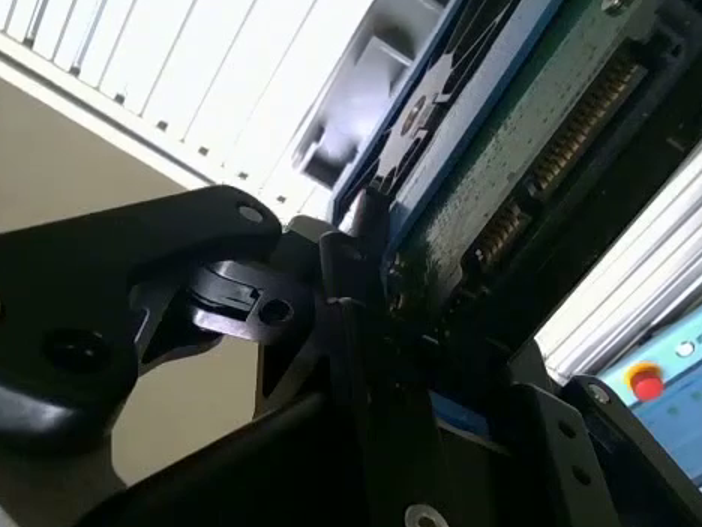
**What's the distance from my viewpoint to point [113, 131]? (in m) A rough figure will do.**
about 0.54 meters

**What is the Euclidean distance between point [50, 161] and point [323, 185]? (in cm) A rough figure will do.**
about 118 centimeters

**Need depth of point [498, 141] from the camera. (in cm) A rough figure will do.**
about 11 centimeters

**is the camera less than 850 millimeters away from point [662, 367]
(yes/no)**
yes

